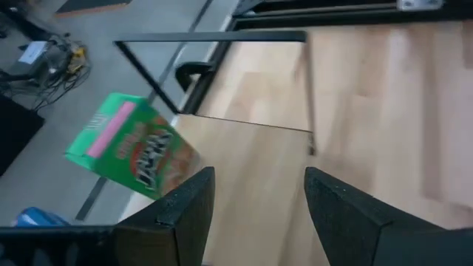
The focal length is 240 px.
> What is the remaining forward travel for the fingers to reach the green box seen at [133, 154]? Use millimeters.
It's 96 mm.
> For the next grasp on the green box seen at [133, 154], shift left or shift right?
I'd say left.
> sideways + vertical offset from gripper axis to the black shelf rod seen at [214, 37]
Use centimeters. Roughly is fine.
Move 3 cm left and 6 cm up.
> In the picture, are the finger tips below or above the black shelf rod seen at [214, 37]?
The finger tips appear below the black shelf rod seen at [214, 37] in the picture.
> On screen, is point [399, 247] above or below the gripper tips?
Point [399, 247] appears below the gripper tips in the picture.
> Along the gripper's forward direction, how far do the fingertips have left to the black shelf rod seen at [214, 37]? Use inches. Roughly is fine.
Close to 4 in.
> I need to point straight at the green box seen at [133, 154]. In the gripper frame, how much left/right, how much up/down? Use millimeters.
Move the gripper 104 mm left and 33 mm down.
